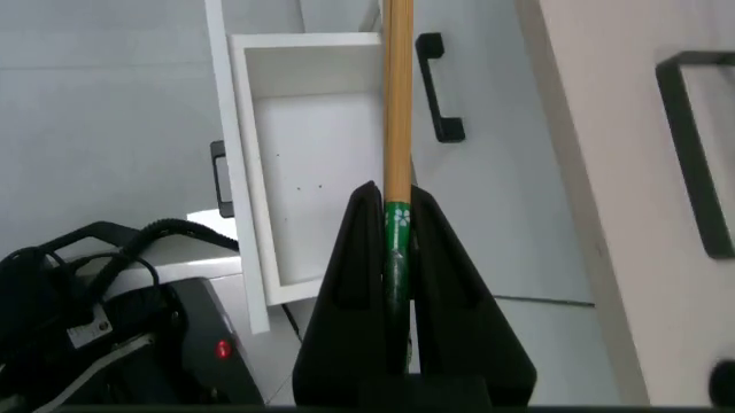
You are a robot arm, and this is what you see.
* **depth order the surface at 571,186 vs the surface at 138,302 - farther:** surface at 138,302
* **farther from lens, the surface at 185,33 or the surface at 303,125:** surface at 185,33
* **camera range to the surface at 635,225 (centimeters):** 19.2
